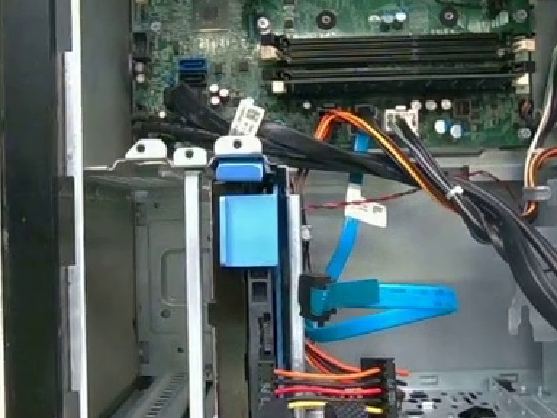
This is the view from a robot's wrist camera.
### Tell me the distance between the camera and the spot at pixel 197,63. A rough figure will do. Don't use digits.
Thirty-five centimetres.

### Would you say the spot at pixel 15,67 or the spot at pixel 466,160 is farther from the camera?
The spot at pixel 466,160.

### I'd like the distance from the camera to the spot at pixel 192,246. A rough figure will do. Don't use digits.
Twenty-two centimetres.

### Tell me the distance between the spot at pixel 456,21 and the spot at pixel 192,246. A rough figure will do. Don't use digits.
Twenty-three centimetres.

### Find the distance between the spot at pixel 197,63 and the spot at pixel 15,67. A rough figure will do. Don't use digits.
Sixteen centimetres.

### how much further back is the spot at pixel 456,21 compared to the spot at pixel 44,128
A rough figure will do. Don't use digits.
Fifteen centimetres.

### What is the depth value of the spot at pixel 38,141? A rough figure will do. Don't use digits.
Twenty centimetres.

